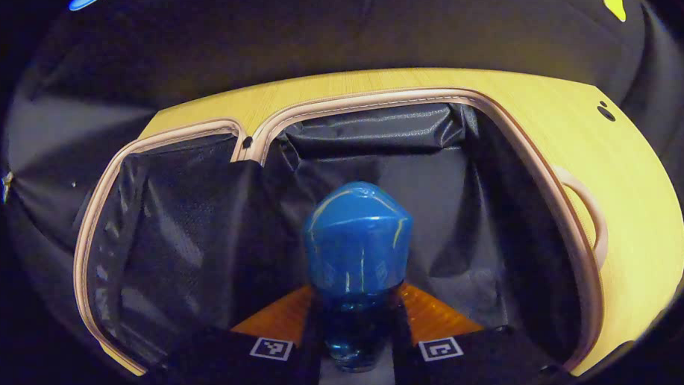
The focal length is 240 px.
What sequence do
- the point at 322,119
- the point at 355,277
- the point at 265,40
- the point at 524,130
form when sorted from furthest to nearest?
the point at 265,40 > the point at 322,119 > the point at 524,130 > the point at 355,277

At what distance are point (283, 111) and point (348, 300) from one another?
0.19m

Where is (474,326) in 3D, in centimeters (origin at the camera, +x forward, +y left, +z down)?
(7.5, -5.3, 6.6)

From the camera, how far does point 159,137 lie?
0.25m

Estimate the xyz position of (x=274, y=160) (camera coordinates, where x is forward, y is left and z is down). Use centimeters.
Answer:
(21.2, 6.1, -3.2)

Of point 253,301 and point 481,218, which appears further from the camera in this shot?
point 481,218

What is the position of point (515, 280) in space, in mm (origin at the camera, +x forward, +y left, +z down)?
(147, -137, 87)

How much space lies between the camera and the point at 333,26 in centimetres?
25.8

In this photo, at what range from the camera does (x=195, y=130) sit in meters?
0.24

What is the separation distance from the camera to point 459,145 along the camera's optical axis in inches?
8.93

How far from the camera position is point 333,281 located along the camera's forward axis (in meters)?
0.11

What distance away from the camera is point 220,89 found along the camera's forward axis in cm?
37.6

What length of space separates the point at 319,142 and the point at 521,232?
8.08 inches

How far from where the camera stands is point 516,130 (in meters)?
0.16

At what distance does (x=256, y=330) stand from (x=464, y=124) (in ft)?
0.83

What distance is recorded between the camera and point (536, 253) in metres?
0.13

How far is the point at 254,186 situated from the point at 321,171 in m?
0.08

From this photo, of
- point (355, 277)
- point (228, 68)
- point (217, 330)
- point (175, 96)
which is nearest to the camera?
point (217, 330)

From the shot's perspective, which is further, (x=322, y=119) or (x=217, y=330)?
(x=322, y=119)

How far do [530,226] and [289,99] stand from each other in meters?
0.37

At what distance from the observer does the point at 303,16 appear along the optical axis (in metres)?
0.23

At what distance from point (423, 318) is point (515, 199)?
0.14m

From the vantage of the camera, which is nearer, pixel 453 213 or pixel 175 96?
pixel 453 213
